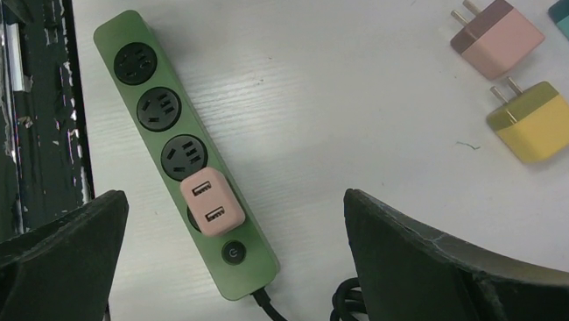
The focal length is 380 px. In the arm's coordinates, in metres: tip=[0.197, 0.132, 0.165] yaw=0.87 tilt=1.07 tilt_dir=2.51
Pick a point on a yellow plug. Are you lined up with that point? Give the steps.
Yellow plug: at (537, 124)
Going straight down, the gripper lands at: (257, 209)
Error right in the picture: about 0.198 m
Error up in the picture: about 0.057 m
Picture right, in the arm's axes = (cos(yaw), sin(yaw)) = (cos(0.87), sin(0.87)) = (0.645, 0.764)
Picture up, in the arm's axes = (-sin(yaw), cos(yaw)) = (-0.764, 0.645)
Move = error right * picture right + error up * picture up = 0.198 * (0.645, 0.764) + 0.057 * (-0.764, 0.645) = (0.084, 0.188) m
New position = tip + move = (0.197, 0.132) + (0.084, 0.188) = (0.281, 0.320) m
Distance to move = sqrt(0.084^2 + 0.188^2) = 0.206 m
Lined up (within 0.02 m)? 0.206 >= 0.02, so no
